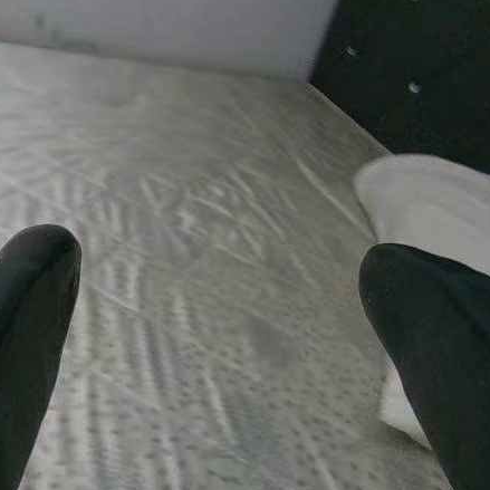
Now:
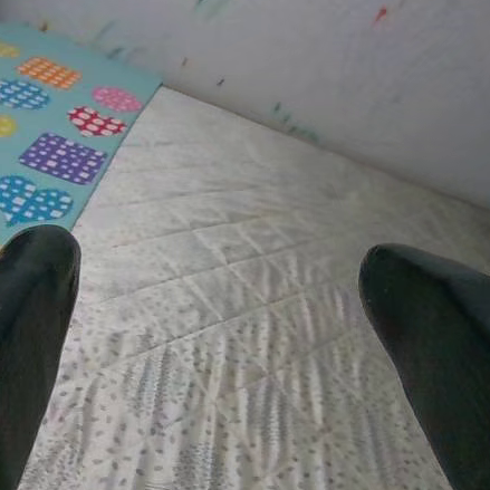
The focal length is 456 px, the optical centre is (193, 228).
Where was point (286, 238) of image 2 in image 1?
[55, 162]
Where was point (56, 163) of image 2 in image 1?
out of view
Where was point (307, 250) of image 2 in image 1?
[81, 169]
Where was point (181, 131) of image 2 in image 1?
out of view
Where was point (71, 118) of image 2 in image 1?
out of view
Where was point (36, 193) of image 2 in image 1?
out of view
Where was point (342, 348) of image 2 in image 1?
[121, 262]
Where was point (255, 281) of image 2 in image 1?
[11, 221]
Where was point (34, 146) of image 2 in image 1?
out of view
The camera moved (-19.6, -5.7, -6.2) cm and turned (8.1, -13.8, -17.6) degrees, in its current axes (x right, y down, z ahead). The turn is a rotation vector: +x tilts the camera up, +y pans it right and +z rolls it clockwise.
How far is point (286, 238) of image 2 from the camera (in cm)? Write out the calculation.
Match in image 1: (55, 162)
Lens distortion: small
With the camera's turn undone = (55, 162) rotated by (-8.1, 13.8, 17.6) degrees = (184, 207)
Parallax in x = 184 − 286 = -102 px
Pixels from centre = 184 − 193 = -9 px
Depth = (focal length × move right − pixels from centre × move ahead) ÷ parallax = (456 × (-19.6) − (-9) × (-6.2)) ÷ (-102) = (-8937.6 − 55.8) ÷ (-102) = -8993.4 ÷ (-102) = 88.2 cm
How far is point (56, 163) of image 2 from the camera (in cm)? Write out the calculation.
Match in image 1: out of view, so can't triangulate
Estimated depth ≈ 79.6 cm
